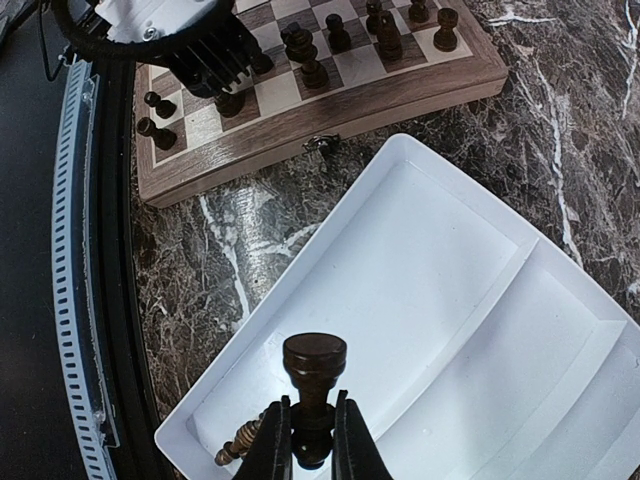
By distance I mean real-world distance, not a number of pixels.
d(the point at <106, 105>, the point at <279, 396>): 339mm
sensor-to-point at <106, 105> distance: 310mm
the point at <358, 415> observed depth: 81mm
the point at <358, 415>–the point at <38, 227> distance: 403mm
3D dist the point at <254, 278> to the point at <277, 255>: 23mm
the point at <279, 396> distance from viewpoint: 215mm
